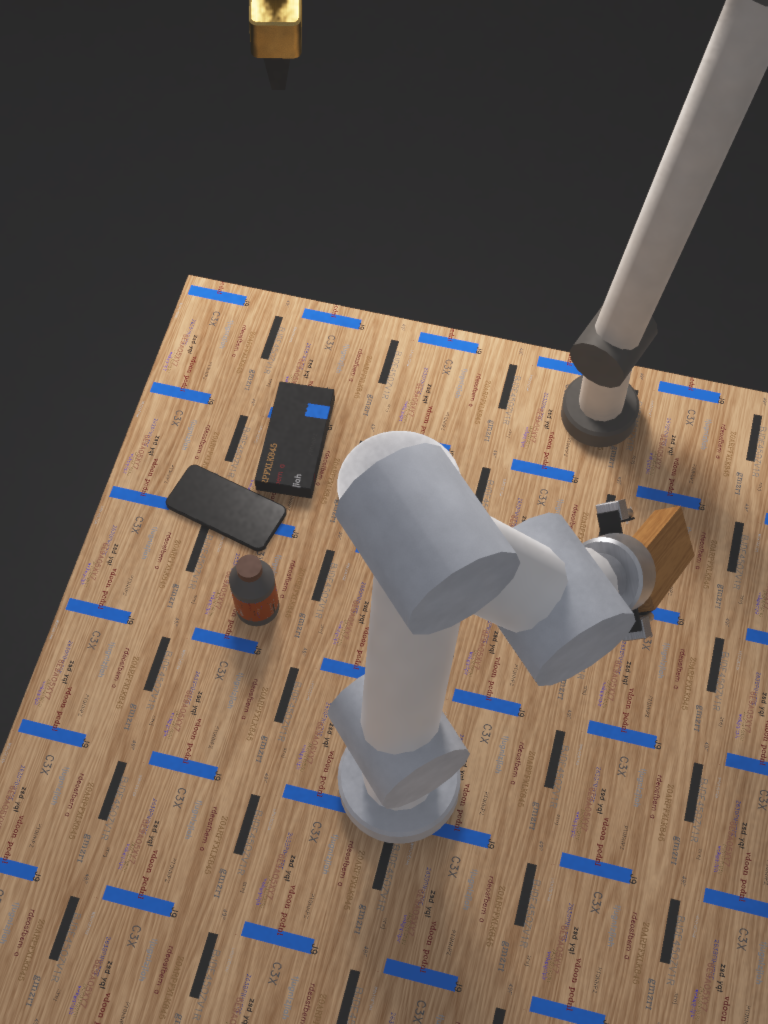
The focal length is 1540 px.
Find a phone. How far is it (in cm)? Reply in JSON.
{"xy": [226, 507], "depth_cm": 195.6}
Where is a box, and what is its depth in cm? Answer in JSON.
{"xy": [295, 440], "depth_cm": 197.9}
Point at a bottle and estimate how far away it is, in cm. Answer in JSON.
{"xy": [254, 591], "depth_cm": 181.3}
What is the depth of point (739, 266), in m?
3.02
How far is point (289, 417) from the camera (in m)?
2.00
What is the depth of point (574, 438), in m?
2.00
